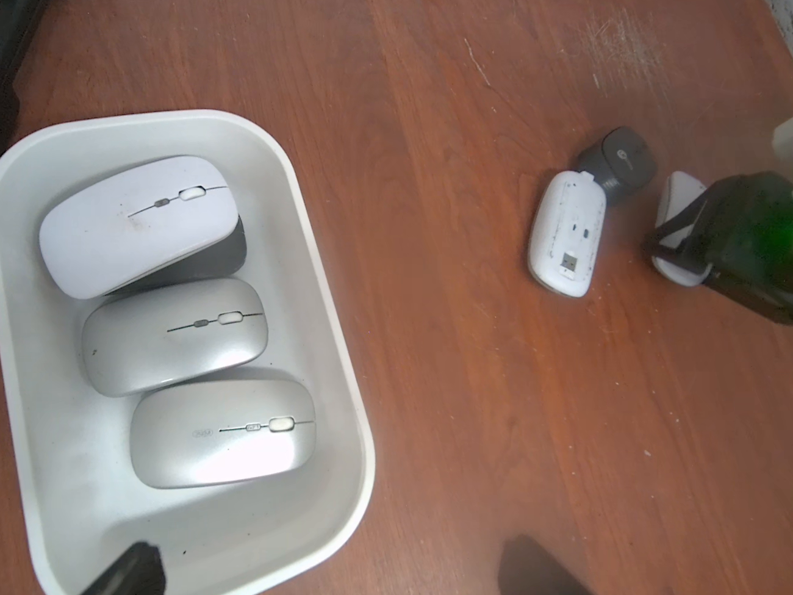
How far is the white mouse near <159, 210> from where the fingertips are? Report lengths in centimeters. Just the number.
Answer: 20.7
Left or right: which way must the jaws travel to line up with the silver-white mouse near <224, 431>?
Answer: left
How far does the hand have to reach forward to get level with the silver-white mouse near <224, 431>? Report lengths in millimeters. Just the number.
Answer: 125
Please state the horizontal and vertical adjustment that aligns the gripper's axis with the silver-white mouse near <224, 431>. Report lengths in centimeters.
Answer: left: 6.5, down: 7.6
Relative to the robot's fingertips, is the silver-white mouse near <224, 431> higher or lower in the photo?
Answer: higher
